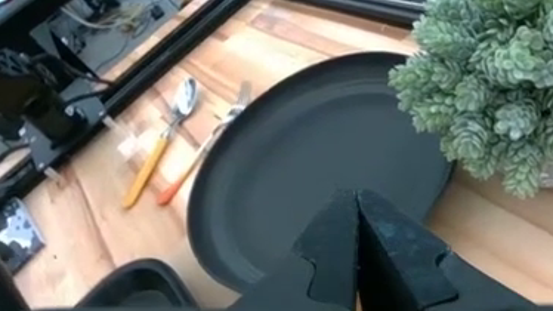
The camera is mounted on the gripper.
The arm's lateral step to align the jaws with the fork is seventeen centimetres to the left.
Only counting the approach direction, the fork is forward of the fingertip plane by thirty-six centimetres.
